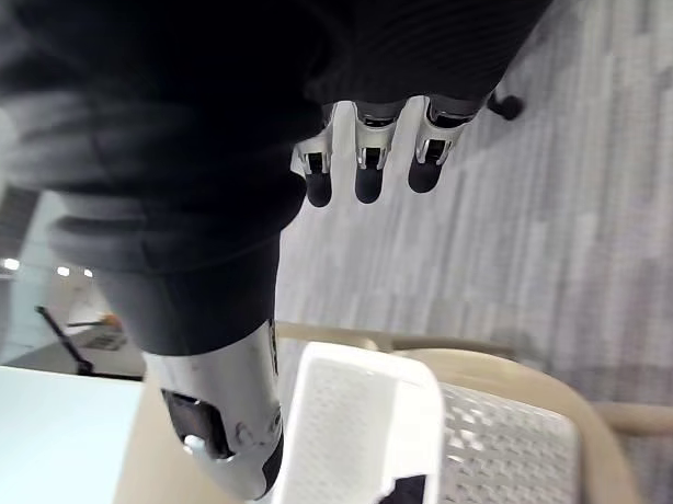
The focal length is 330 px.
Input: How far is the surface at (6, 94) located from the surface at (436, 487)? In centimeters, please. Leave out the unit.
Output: 29.7
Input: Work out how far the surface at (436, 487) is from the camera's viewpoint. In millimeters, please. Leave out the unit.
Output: 239
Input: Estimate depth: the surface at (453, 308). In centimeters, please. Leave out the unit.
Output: 98.2
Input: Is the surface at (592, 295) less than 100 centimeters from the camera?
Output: yes
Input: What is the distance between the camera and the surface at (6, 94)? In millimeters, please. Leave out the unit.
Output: 37
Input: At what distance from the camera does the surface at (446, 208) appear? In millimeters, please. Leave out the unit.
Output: 1121
